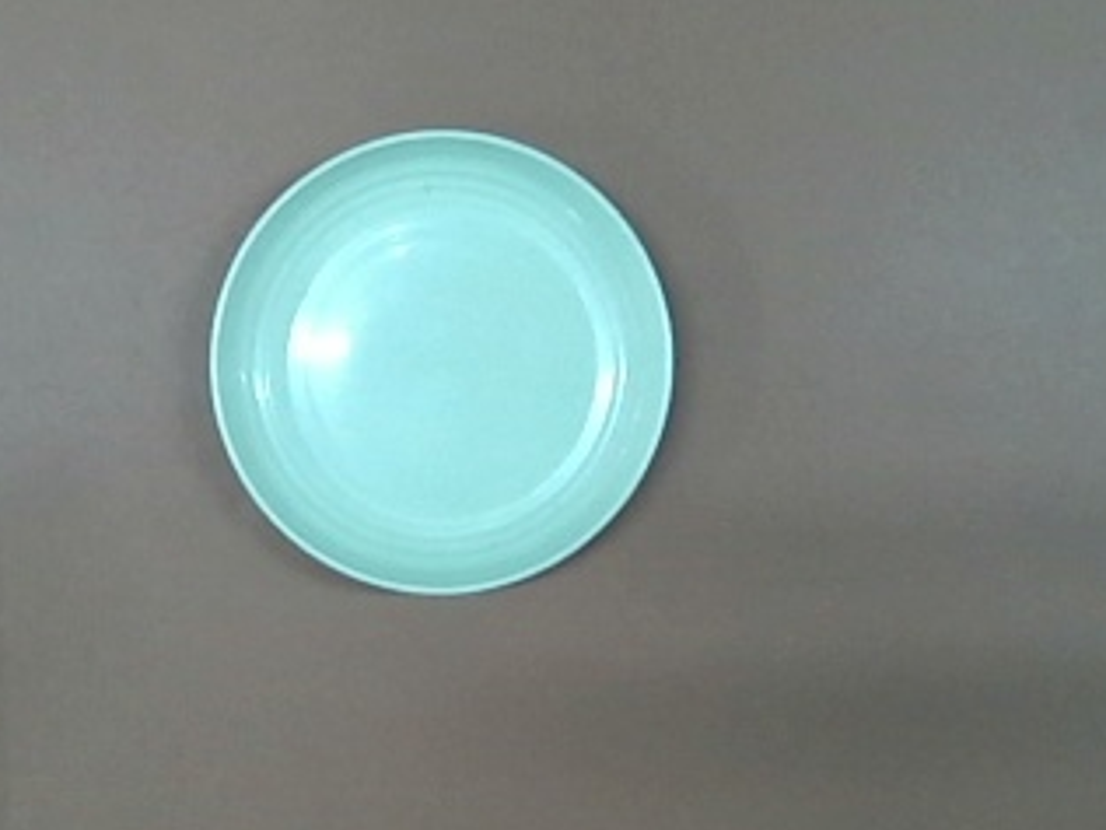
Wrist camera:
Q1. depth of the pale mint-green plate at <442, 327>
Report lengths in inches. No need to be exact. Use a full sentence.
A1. The z-distance from the camera to the pale mint-green plate at <442, 327> is 24in.

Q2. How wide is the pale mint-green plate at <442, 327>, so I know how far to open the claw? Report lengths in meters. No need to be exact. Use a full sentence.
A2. To fit around the pale mint-green plate at <442, 327>, the fingers should spread 0.20m.

